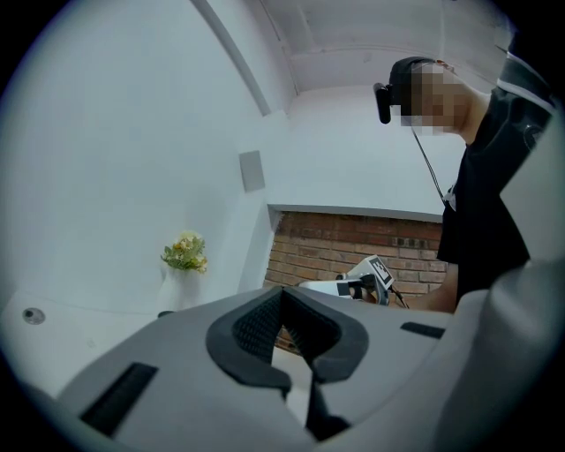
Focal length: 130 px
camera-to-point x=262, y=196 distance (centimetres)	73.1
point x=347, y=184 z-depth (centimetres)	64.5
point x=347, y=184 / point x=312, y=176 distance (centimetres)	20.7
